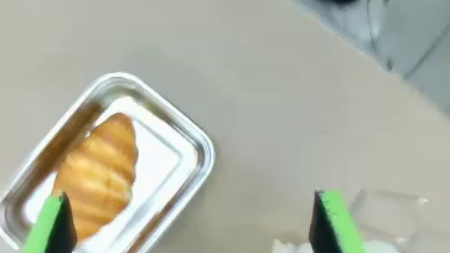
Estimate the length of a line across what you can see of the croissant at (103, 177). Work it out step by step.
True span ~ 6.9 cm
Edges: (74, 146), (127, 204)
Span in the image = sqrt((127 - 74)**2 + (204 - 146)**2) = 79 px
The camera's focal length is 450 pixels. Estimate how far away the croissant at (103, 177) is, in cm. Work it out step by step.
Distance from the camera = focal length * true span / span in the image = 450 * 6.9 / 79 = 39.3 cm
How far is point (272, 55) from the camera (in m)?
0.443
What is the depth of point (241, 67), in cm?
44.1
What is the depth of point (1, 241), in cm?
40.5
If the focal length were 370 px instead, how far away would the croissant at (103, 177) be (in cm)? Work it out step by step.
Distance from the camera = focal length * true span / span in the image = 370 * 6.9 / 79 = 32.3 cm
